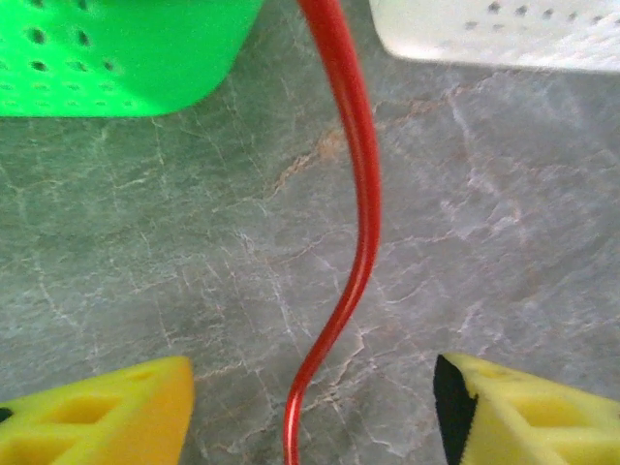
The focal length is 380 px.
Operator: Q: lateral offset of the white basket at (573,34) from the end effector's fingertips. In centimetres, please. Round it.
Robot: right 10
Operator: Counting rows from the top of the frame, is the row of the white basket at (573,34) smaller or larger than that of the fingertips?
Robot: smaller
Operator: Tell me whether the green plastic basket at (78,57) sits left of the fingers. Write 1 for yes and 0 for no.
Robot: 1
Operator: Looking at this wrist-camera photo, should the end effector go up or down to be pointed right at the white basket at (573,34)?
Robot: up
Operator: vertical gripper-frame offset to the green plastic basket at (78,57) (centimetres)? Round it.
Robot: up 7
